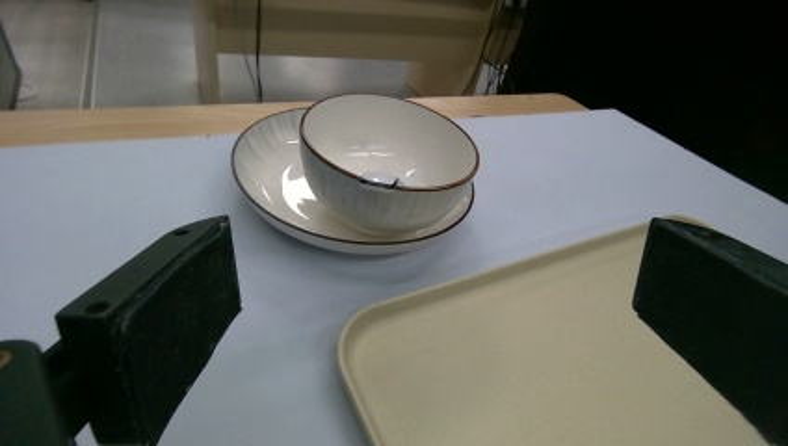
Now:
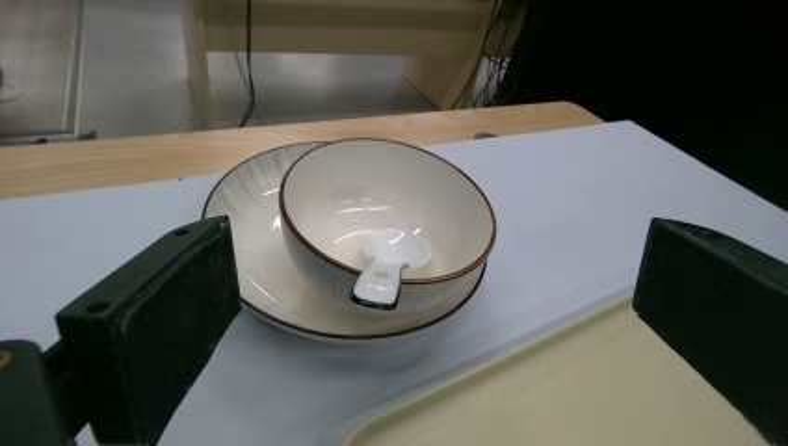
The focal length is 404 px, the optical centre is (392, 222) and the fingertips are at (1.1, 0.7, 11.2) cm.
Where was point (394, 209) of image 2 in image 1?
[393, 155]
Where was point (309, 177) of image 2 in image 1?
[323, 120]
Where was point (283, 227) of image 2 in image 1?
[302, 151]
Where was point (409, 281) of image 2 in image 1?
[405, 188]
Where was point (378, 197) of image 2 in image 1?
[380, 145]
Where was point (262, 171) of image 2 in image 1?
[280, 128]
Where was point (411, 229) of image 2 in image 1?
[406, 170]
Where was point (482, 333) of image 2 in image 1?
[469, 260]
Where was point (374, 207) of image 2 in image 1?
[377, 153]
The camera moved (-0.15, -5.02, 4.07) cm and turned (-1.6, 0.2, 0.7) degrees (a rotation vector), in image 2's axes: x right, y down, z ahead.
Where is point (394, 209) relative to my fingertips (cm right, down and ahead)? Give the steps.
Same point in image 1: (393, 155)
Lens distortion: small
Without the rotation = (393, 155) rotated by (1.6, -0.2, -0.7) degrees = (391, 143)
Parallax in y = 143 - 209 = -66 px
Pixels from centre = 143 - 222 = -79 px
Depth = (focal length * move down - pixels from centre * move ahead) / parallax = (404 * (-5.02) - (-79) * 4.07) / (-66) = (-2028.08 - (-321.53)) / (-66) = -1706.55 / (-66) = 25.9 cm
Right of the camera = (x - centre x) * depth / focal length = (394 - 392) * 25.9 / 404 = 0.1 cm
Down from the camera = (y - centre y) * depth / focal length = (209 - 222) * 25.9 / 404 = -0.8 cm
Offset = (right, down, depth) - fingertips = (0.1, -0.8, 25.9) - (1.1, 0.7, 11.2) = (-1.0, -1.5, 14.7) cm
Would closing now pinch that exact spot? no
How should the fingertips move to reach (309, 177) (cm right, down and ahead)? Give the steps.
Same point in image 1: (323, 120)
Lens distortion: small
Without the rotation = (323, 120) rotated by (1.6, -0.2, -0.7) degrees = (320, 109)
Parallax in y = 109 - 177 = -68 px
Pixels from centre = 109 - 222 = -113 px
Depth = (focal length * move down - pixels from centre * move ahead) / parallax = (404 * (-5.02) - (-113) * 4.07) / (-68) = (-2028.08 - (-459.91)) / (-68) = -1568.17 / (-68) = 23.1 cm
Right of the camera = (x - centre x) * depth / focal length = (309 - 392) * 23.1 / 404 = -4.7 cm
Down from the camera = (y - centre y) * depth / focal length = (177 - 222) * 23.1 / 404 = -2.6 cm
Offset = (right, down, depth) - fingertips = (-4.7, -2.6, 23.1) - (1.1, 0.7, 11.2) = (-5.8, -3.3, 11.9) cm
Would closing now pinch that exact spot? no
